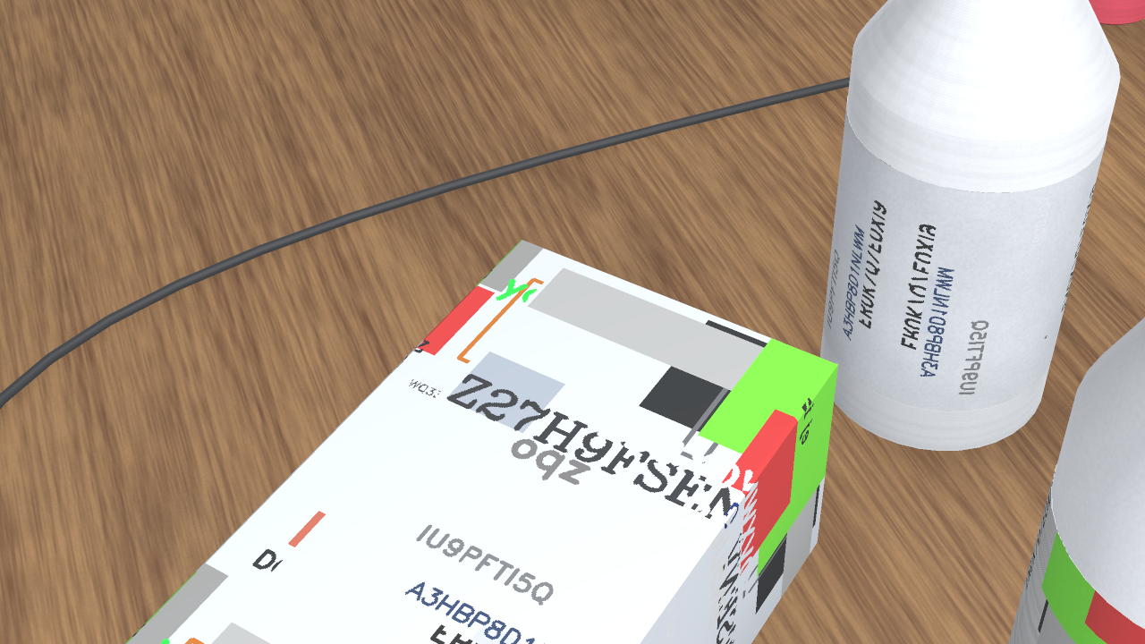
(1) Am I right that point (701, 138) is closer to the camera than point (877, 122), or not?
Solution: No.
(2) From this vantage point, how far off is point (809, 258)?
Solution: Approximately 18.3in.
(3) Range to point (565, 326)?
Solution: Approximately 14.0in.
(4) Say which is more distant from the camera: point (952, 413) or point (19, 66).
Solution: Point (19, 66).
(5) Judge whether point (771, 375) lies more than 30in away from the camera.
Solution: No.
